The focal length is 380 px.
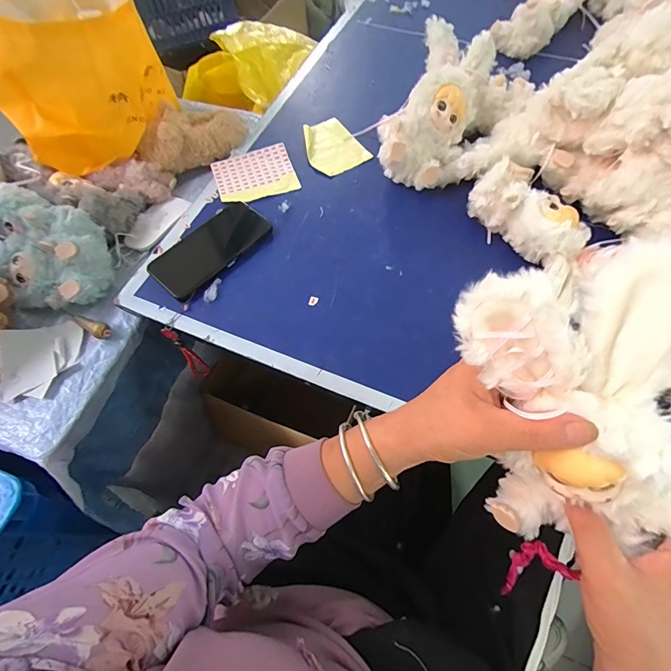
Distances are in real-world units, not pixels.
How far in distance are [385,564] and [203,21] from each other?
1.545m

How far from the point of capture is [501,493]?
307 mm

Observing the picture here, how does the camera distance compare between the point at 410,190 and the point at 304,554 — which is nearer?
the point at 304,554

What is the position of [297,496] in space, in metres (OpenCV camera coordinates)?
(-0.032, 0.133, 0.315)

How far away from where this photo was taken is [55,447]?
1.452 ft

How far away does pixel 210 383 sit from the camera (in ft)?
2.406

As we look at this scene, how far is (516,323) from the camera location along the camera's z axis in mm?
215

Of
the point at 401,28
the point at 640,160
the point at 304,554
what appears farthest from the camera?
the point at 401,28

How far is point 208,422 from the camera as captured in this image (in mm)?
756

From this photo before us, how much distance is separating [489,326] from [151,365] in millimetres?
489

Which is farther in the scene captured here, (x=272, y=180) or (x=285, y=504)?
(x=272, y=180)

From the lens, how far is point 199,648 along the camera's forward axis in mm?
234

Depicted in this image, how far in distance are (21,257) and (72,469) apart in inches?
10.95

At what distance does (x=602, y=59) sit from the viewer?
0.455 metres

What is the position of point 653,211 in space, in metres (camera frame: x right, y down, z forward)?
(0.365, -0.143, 0.438)

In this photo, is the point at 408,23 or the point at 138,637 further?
the point at 408,23

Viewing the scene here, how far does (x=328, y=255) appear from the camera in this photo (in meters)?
0.522

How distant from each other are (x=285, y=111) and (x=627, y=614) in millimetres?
752

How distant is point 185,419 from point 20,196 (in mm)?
405

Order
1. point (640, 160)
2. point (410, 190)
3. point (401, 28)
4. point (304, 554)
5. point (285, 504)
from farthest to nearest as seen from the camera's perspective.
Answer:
point (401, 28) → point (410, 190) → point (304, 554) → point (640, 160) → point (285, 504)

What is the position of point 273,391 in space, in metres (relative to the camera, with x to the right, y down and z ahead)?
(-0.161, 0.145, 0.986)

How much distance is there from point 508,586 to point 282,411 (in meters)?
0.738

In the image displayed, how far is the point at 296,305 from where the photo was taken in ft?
1.595
